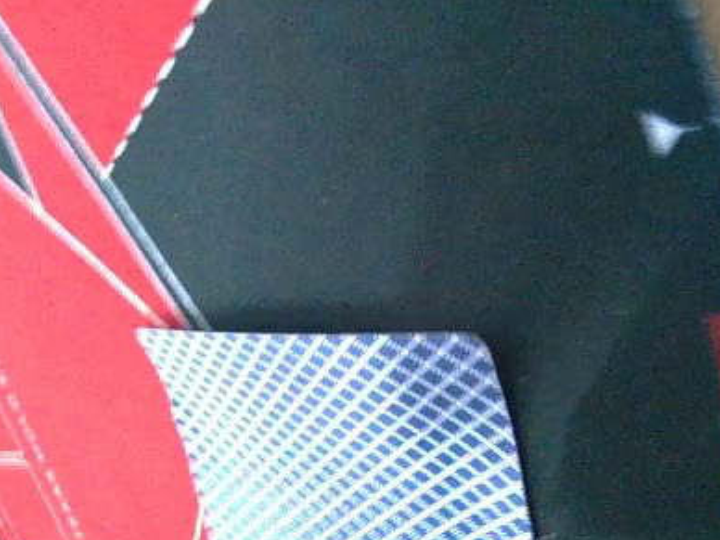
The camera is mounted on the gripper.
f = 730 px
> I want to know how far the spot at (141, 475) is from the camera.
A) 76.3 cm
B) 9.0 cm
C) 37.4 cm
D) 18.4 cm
D
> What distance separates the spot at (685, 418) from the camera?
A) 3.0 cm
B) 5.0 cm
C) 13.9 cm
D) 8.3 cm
D
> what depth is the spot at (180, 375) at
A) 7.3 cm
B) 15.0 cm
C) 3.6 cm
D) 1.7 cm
B
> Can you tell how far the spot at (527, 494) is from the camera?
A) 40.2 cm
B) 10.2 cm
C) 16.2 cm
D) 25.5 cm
B
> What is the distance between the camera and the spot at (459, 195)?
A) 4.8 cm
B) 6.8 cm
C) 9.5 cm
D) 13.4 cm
C
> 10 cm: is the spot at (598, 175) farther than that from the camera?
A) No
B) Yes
A
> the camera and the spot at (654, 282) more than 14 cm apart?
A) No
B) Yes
A
